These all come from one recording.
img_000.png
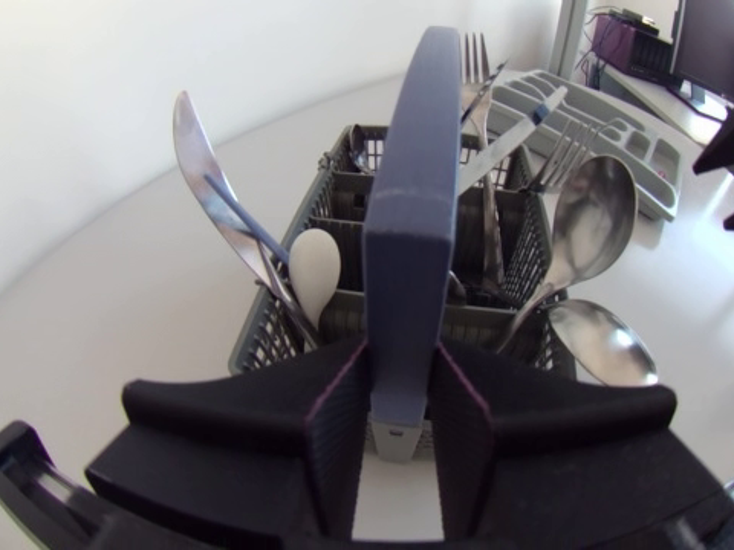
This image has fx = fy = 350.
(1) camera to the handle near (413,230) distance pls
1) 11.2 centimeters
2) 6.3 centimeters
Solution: 2) 6.3 centimeters
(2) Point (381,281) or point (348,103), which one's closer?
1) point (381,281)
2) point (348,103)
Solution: 1) point (381,281)
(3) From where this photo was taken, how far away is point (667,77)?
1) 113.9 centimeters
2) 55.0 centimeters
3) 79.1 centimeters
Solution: 3) 79.1 centimeters
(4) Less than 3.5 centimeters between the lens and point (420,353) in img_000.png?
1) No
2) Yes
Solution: 1) No
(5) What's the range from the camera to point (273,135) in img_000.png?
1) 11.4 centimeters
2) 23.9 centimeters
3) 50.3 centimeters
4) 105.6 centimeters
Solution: 3) 50.3 centimeters
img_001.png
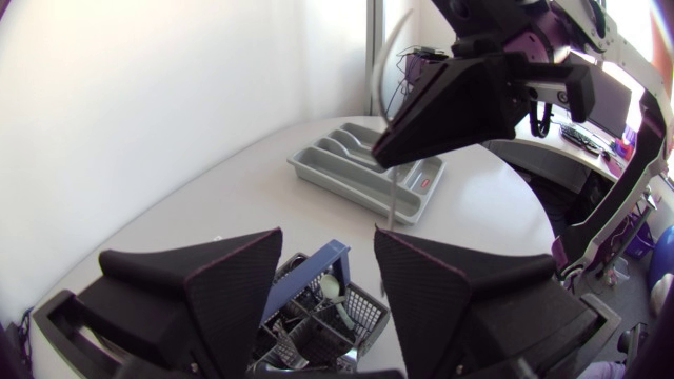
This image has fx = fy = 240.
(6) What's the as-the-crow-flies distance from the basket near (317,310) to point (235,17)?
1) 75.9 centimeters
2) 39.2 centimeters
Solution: 1) 75.9 centimeters
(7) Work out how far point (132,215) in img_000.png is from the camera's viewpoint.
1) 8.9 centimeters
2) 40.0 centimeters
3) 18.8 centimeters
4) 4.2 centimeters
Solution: 2) 40.0 centimeters
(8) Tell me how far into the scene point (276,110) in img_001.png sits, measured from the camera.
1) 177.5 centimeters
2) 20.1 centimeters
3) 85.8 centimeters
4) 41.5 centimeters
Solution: 3) 85.8 centimeters
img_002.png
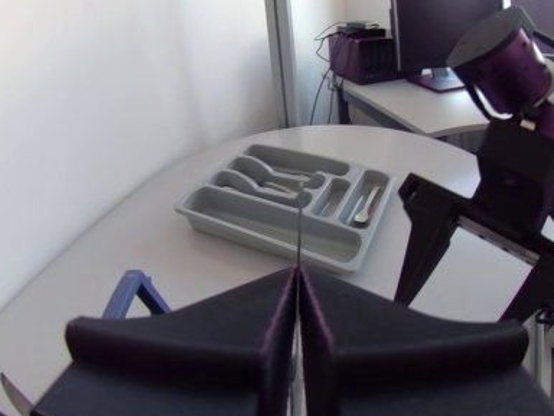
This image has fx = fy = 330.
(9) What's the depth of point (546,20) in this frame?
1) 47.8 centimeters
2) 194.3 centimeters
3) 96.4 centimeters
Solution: 3) 96.4 centimeters
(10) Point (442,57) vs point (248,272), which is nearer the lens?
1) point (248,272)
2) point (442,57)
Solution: 1) point (248,272)
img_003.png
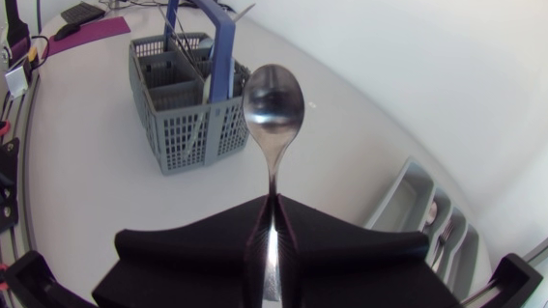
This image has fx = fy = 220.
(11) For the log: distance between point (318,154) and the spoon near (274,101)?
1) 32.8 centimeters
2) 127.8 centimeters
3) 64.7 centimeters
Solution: 1) 32.8 centimeters
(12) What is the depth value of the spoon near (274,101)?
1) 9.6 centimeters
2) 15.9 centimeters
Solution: 1) 9.6 centimeters
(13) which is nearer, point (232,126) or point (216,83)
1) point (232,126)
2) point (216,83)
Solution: 2) point (216,83)
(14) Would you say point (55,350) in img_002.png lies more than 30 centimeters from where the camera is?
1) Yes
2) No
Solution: 1) Yes
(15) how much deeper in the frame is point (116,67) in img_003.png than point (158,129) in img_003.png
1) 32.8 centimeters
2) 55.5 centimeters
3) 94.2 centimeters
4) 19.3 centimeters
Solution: 4) 19.3 centimeters
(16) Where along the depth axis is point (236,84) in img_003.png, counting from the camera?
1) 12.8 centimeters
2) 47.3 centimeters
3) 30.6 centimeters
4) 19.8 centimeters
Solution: 3) 30.6 centimeters
